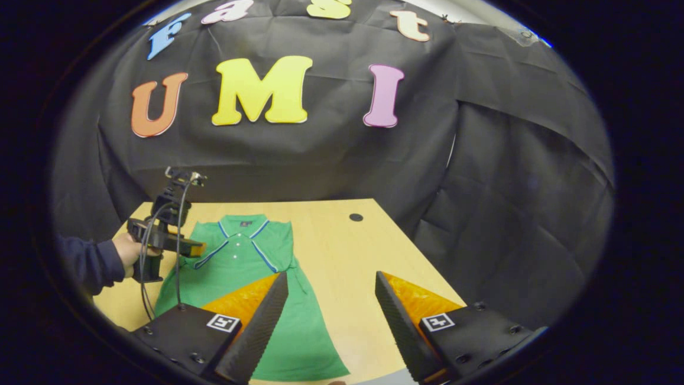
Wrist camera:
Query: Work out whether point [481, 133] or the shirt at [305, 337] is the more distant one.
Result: point [481, 133]
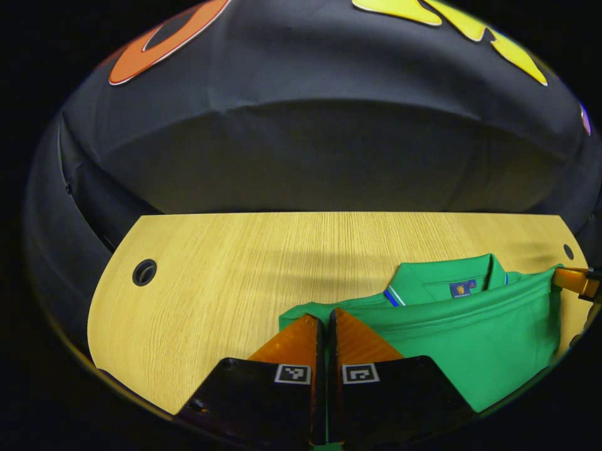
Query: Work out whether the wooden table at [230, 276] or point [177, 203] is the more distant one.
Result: point [177, 203]
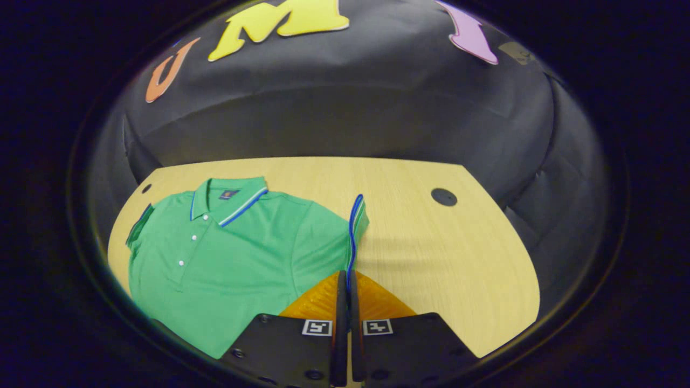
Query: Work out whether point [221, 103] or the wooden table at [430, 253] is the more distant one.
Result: point [221, 103]
